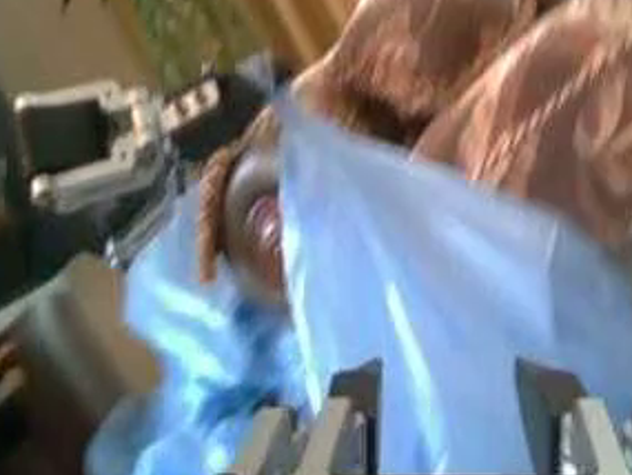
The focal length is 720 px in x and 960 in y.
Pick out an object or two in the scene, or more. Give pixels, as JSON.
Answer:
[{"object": "bag", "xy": [420, 280]}]

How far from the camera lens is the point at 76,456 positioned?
2.402 meters

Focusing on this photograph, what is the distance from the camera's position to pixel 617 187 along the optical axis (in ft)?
2.784

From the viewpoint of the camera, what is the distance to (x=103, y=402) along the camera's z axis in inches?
97.64

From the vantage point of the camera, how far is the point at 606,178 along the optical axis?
85.5 centimetres

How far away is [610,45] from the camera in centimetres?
82.3

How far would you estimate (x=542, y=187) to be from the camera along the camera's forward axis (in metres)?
0.900

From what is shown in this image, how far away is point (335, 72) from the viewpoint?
1.175m

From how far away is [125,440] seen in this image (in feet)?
6.962
